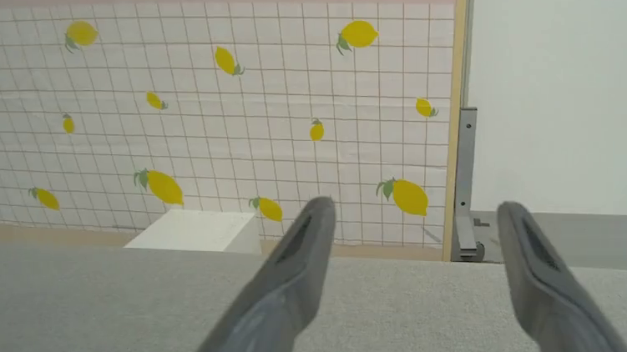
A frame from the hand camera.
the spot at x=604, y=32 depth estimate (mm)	780
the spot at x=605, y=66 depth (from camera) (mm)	806
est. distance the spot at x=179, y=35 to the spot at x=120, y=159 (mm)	352
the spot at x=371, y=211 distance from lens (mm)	953
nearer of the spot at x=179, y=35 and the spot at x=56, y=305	spot at x=56, y=305
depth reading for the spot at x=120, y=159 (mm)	1087
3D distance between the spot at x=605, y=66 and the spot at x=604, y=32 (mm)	76
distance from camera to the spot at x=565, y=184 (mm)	939
